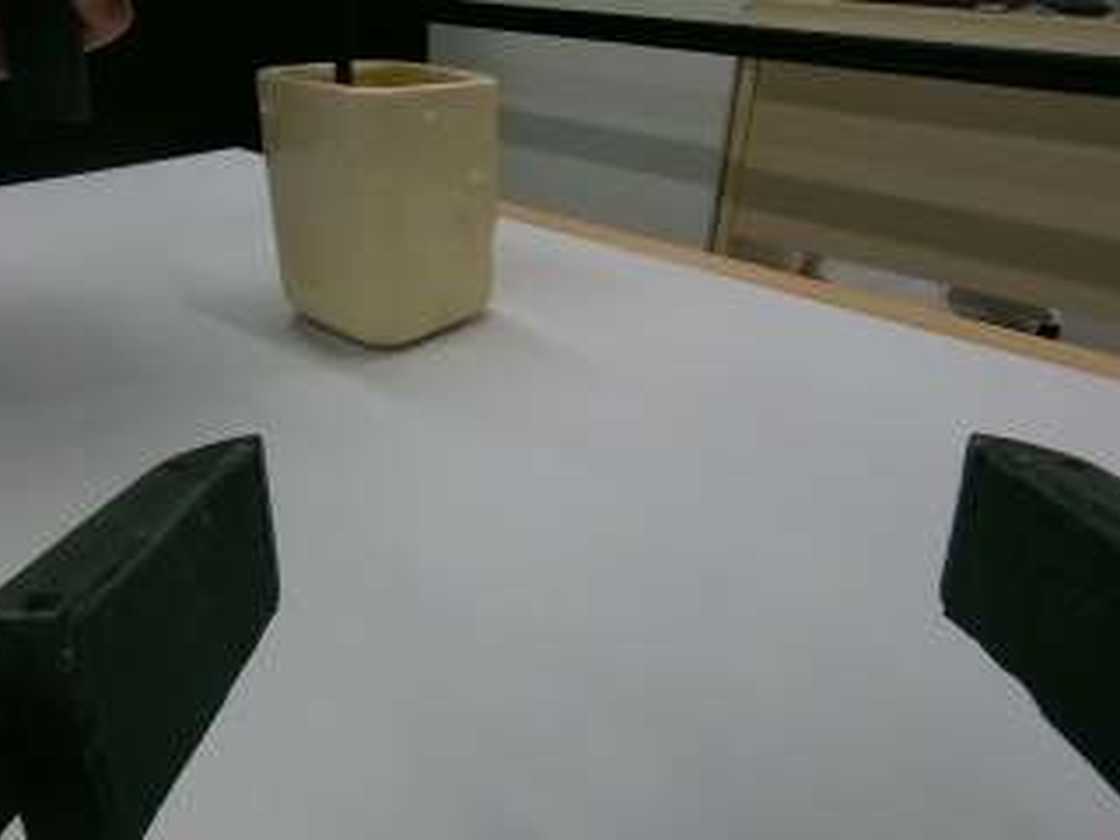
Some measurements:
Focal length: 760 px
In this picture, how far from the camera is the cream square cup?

28.9 cm.

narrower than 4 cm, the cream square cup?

No.

